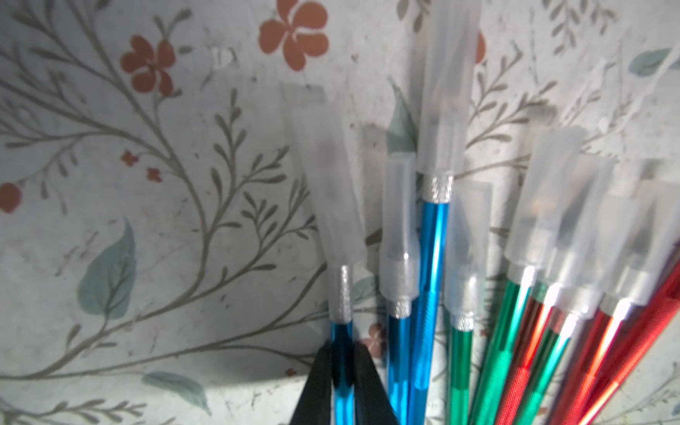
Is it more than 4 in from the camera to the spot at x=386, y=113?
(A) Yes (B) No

(B) No

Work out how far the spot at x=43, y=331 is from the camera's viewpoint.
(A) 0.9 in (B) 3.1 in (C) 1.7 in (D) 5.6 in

(B) 3.1 in

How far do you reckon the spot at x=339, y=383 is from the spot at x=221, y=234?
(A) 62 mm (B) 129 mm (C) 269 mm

(A) 62 mm

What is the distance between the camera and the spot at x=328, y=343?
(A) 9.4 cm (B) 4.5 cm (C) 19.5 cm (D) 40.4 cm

(A) 9.4 cm

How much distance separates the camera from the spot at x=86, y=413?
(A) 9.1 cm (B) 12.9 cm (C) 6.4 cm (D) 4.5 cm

(A) 9.1 cm

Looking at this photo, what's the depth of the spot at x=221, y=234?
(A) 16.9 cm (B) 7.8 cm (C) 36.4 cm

(B) 7.8 cm

